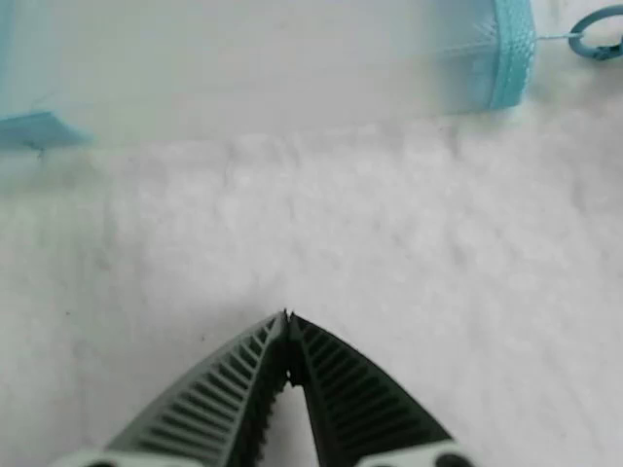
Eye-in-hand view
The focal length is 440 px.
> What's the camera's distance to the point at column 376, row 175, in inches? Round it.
6 in
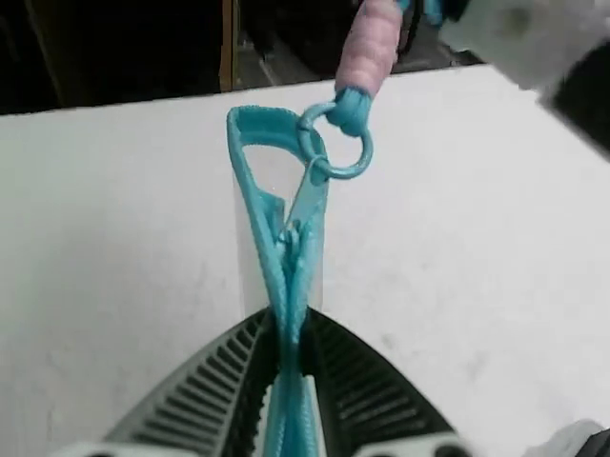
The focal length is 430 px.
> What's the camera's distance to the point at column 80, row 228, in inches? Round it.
16 in
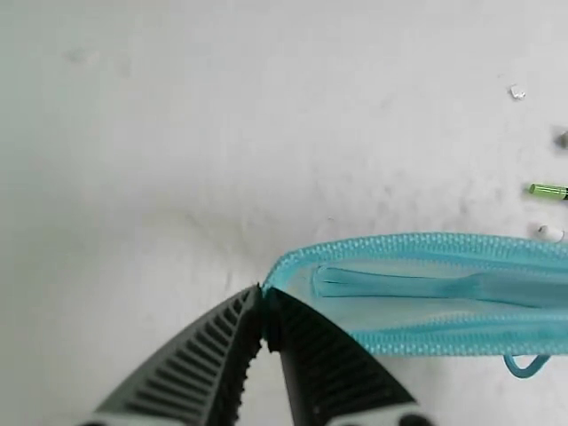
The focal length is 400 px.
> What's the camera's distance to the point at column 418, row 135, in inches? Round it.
11 in
